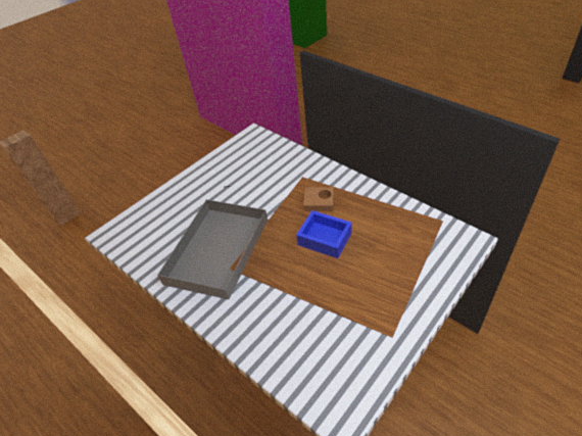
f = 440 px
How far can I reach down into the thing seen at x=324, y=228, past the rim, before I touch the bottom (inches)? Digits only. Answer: 1.2
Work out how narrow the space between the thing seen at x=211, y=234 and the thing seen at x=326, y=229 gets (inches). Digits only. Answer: 4.0
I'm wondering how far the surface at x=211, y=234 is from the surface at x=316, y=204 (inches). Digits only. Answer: 10.7
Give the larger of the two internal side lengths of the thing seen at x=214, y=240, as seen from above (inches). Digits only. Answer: 9.6
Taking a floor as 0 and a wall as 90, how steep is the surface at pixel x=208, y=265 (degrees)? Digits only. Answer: 0
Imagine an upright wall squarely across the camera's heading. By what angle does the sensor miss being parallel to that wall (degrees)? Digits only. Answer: 47
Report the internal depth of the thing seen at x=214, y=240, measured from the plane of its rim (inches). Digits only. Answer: 1.5
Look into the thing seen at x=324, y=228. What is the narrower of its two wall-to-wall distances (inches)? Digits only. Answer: 2.7
